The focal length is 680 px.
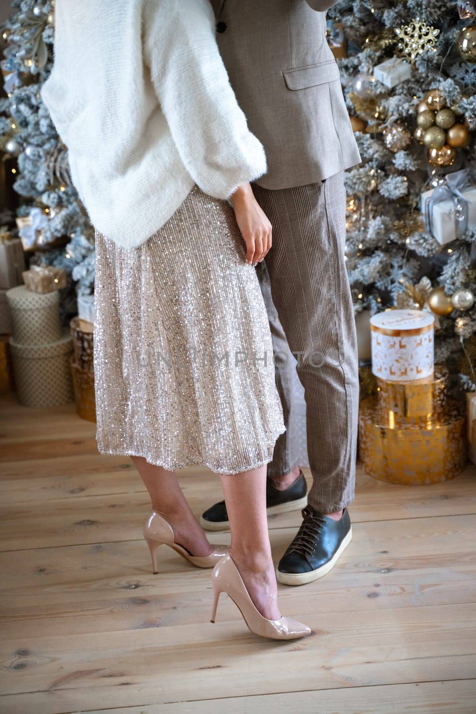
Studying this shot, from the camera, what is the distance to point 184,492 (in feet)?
5.70

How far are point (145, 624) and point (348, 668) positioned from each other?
1.24 feet

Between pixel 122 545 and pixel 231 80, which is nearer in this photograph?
pixel 231 80

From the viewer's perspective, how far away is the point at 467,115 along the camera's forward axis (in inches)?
62.5

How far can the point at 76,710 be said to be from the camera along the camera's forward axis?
1.06m

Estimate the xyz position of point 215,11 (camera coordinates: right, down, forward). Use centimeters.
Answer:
(-4, -58, 114)

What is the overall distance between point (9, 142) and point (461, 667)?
6.71 ft

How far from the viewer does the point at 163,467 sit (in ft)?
4.00

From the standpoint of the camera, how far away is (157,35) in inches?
36.4

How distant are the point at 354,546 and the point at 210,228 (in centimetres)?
78

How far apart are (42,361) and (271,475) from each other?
3.48 ft

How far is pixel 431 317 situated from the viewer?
1647 millimetres

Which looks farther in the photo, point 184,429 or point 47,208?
point 47,208

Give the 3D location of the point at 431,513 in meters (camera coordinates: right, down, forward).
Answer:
(0.44, 0.36, 1.55)

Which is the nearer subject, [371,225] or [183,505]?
[183,505]

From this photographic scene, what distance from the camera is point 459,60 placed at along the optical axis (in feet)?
5.36

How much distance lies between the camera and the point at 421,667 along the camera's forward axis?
1092 millimetres

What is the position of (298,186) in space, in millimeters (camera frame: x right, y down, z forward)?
(106, -301, 1200)

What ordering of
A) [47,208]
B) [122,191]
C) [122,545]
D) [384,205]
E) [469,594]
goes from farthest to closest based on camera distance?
[47,208], [384,205], [122,545], [469,594], [122,191]

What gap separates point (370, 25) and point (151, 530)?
133 centimetres

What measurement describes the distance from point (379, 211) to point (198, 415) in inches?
37.8

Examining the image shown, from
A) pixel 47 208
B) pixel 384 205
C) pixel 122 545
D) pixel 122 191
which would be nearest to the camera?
pixel 122 191

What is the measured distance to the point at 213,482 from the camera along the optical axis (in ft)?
5.85
